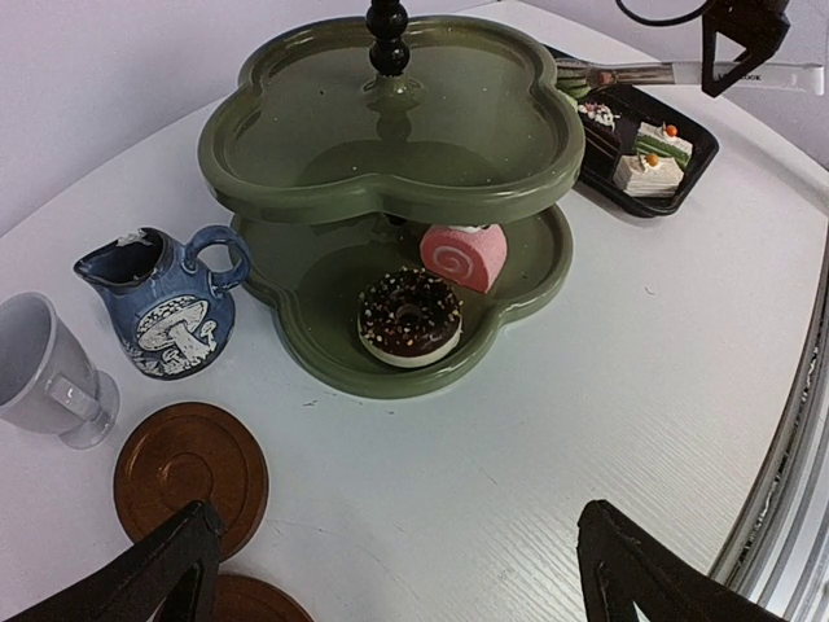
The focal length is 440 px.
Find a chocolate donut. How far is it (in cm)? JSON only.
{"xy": [409, 310], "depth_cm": 28.2}
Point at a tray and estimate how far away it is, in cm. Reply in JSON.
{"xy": [626, 100], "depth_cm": 50.0}
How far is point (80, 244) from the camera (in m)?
0.370
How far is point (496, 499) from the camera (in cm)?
24.4
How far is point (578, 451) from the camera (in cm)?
25.9
